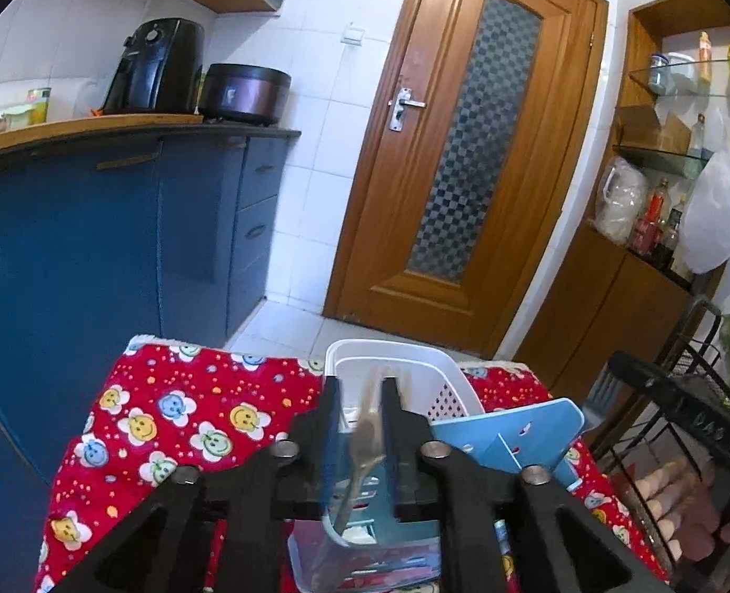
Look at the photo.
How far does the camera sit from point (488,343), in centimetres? About 148.4 cm.
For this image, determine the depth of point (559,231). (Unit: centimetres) About 121.1 cm.
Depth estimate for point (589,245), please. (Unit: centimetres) About 98.8 cm.
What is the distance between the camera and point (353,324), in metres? About 1.507 m.
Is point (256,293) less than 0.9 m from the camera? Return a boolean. False
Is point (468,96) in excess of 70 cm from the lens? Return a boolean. True
